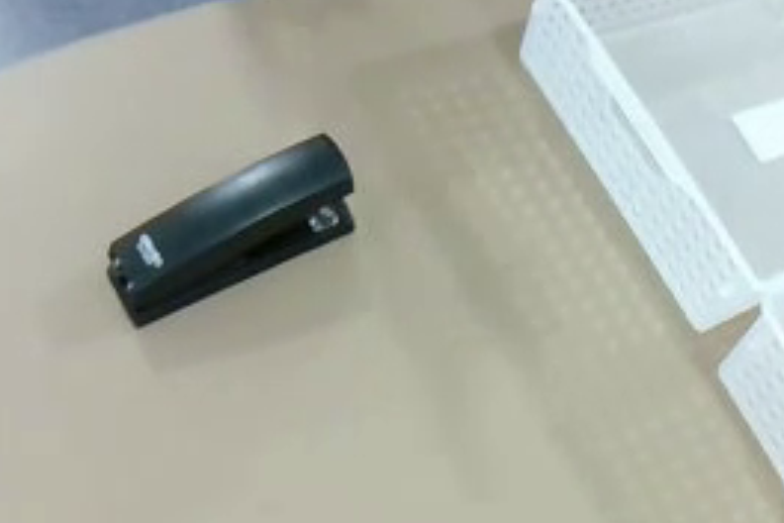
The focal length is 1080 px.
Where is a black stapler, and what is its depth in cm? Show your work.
Pixel: (280, 209)
Endpoints: (115, 283), (350, 176)
Size in pixels = sqrt((350 - 115)^2 + (283 - 176)^2) = 258 px
Physical size: about 11.6 cm
Depth = focal length * physical size / size in pixels = 1080 * 11.6 / 258 = 48.6 cm
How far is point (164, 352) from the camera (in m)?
0.477
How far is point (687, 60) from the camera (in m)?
0.638
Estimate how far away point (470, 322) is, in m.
0.528
